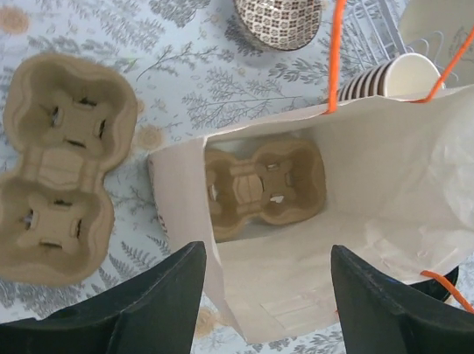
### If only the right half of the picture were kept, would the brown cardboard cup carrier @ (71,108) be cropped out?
yes

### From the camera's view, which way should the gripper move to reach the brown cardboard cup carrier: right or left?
left

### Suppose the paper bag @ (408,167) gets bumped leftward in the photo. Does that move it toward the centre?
yes

